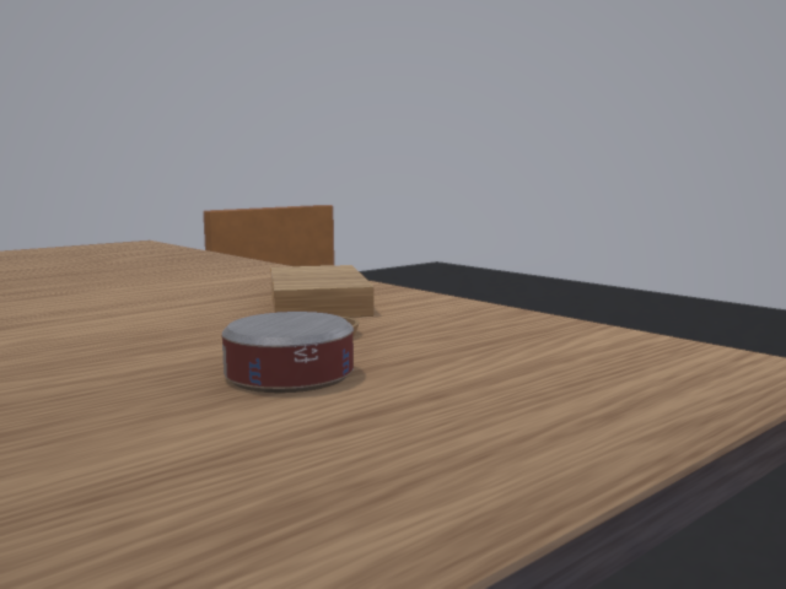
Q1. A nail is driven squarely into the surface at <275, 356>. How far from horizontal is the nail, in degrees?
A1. 0 degrees.

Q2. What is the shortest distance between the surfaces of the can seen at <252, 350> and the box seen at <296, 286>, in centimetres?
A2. 13 cm.

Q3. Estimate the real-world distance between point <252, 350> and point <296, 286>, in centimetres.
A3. 23 cm.

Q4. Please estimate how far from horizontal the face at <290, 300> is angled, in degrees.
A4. 90 degrees.

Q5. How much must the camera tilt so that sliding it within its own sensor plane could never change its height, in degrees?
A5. 80 degrees.

